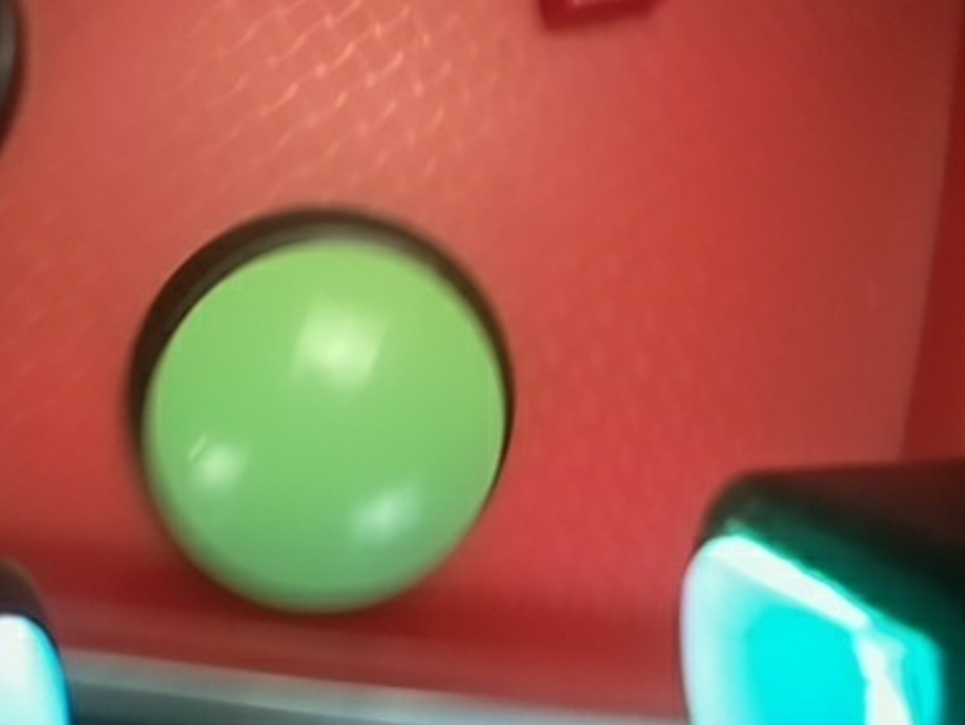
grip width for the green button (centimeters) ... 7.4
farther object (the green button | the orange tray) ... orange tray
